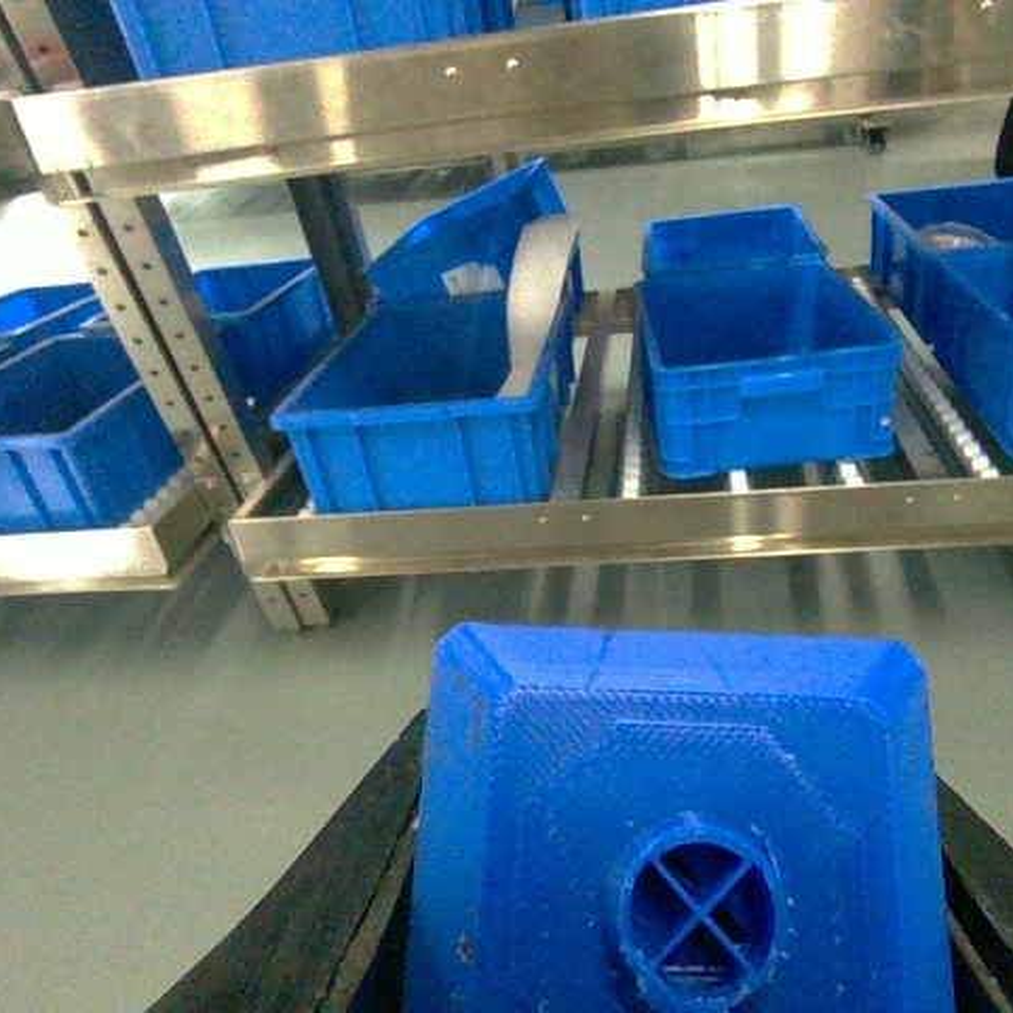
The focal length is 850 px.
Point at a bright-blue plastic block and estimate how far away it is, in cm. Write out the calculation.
Pixel: (676, 811)
Opposite edges: (418, 817), (938, 817)
Apparent span = 938 - 418 = 520 px
True span ≈ 4.3 cm
Depth = focal length · true span / apparent span = 850 · 4.3 / 520 = 7.0 cm
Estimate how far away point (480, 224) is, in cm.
144.7
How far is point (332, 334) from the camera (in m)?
1.91
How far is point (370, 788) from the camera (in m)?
0.08
